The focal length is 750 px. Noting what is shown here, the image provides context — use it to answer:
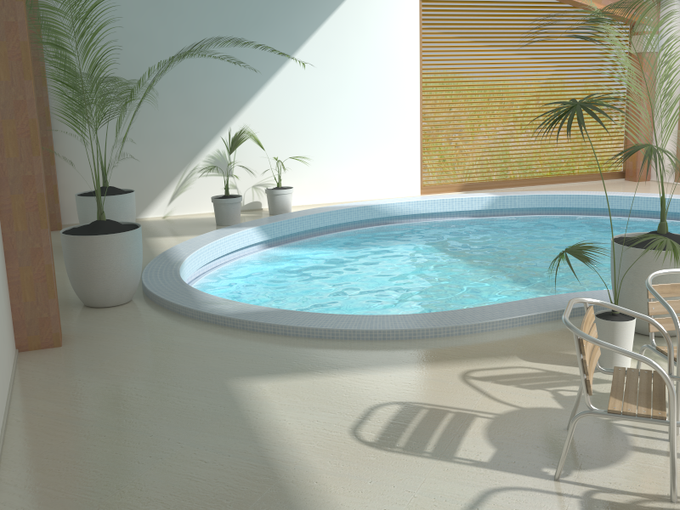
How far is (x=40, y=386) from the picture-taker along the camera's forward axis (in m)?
4.70

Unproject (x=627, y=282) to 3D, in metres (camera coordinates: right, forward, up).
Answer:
(1.99, 5.20, -0.19)

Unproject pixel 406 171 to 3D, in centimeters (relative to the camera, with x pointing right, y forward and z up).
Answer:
(106, 1188, 132)

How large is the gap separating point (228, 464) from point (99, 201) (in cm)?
340

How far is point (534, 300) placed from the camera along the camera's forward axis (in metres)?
5.93

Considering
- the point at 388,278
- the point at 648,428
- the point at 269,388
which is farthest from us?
the point at 388,278

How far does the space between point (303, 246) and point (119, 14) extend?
395cm

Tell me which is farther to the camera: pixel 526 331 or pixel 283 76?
pixel 283 76

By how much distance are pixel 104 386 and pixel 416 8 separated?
28.0 feet

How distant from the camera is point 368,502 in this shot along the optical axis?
3.29 meters

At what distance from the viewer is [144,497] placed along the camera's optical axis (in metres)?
3.38

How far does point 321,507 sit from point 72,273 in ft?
12.4

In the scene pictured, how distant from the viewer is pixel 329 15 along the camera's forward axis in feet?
36.0

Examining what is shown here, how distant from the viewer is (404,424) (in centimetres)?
403

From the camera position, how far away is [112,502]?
3.35m

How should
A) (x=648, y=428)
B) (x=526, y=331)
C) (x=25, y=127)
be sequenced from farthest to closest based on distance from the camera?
1. (x=526, y=331)
2. (x=25, y=127)
3. (x=648, y=428)

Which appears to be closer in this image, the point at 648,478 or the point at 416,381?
the point at 648,478

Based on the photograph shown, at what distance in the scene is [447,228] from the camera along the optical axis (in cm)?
1077

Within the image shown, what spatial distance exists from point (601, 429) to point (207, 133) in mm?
7989

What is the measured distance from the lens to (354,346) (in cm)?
525

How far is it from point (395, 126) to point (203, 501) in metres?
9.00

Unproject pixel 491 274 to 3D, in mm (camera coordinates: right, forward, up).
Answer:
(1639, 8131, -206)
